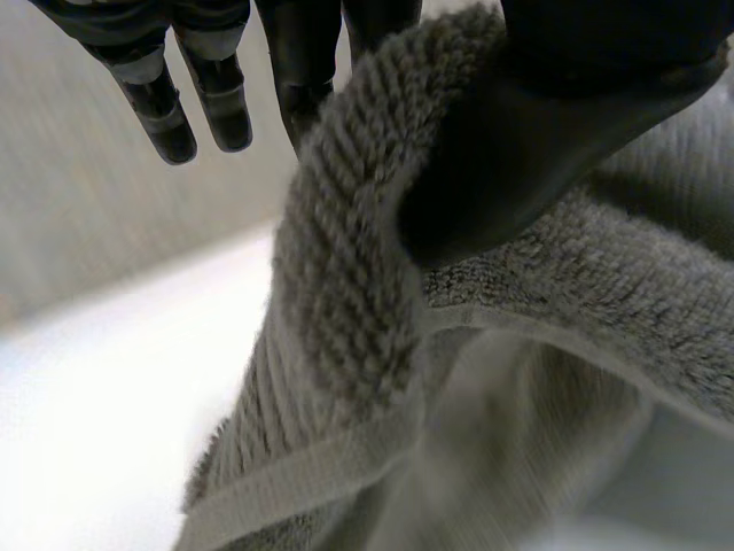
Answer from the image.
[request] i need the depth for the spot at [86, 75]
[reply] roughly 54.4 centimeters
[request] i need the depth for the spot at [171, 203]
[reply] roughly 63.2 centimeters
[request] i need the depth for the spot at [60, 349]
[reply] roughly 51.7 centimeters
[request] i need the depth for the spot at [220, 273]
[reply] roughly 59.9 centimeters
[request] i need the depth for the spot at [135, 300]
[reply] roughly 59.7 centimeters
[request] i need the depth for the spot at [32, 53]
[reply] roughly 51.7 centimeters
